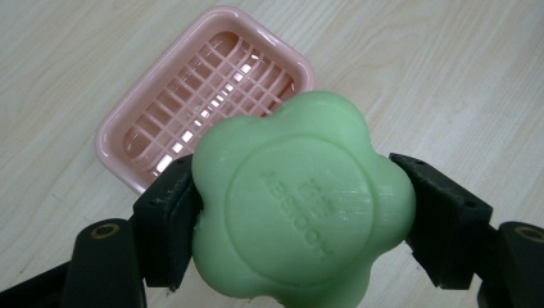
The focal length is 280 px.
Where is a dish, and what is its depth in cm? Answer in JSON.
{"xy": [144, 126], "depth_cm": 17.4}
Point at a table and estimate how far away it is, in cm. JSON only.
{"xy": [449, 77], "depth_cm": 20.4}
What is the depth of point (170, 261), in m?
0.068
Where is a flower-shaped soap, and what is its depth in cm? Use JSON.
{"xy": [298, 203], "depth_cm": 7.1}
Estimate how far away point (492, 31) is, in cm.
21.0
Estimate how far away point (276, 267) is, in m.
0.072
